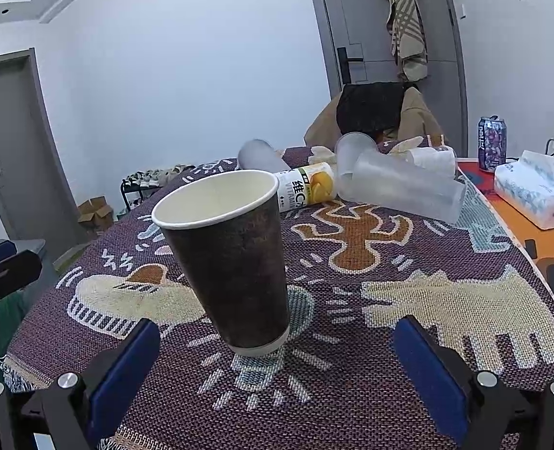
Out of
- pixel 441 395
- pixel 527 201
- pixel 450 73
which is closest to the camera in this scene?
pixel 441 395

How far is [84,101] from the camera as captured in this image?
2.032 metres

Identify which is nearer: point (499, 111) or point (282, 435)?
point (282, 435)

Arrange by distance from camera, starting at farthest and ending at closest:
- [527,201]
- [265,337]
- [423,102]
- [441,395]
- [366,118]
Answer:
1. [366,118]
2. [423,102]
3. [527,201]
4. [265,337]
5. [441,395]

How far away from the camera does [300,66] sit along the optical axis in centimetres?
166.3

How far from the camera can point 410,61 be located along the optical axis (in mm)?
1382

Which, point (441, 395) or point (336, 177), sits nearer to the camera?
point (441, 395)

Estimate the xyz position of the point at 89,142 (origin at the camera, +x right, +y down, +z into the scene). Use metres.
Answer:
(-1.681, -0.757, 2.213)

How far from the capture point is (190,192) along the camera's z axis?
0.221 meters

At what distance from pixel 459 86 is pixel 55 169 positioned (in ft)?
11.001

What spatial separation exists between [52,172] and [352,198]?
2.858 m

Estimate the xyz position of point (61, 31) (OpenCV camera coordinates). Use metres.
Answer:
(-1.947, -1.780, 1.706)

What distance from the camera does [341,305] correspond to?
0.265 meters

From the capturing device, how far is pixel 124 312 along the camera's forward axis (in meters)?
0.305

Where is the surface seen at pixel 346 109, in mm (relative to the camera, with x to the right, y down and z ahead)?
(277, -461, 1091)

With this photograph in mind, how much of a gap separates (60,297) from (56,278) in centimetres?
134.9

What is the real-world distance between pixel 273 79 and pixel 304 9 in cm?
52.2

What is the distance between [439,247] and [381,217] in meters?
0.109

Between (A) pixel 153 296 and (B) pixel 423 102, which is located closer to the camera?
(A) pixel 153 296

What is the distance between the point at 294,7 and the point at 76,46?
6.175ft

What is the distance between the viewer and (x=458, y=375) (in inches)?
2.58

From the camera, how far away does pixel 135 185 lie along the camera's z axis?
2074 millimetres

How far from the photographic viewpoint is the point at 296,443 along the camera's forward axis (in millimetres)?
153
